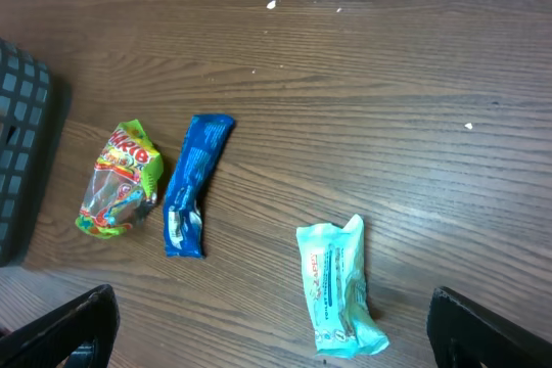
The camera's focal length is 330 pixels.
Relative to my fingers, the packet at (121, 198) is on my left.
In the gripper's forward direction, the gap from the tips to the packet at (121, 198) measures twelve inches.
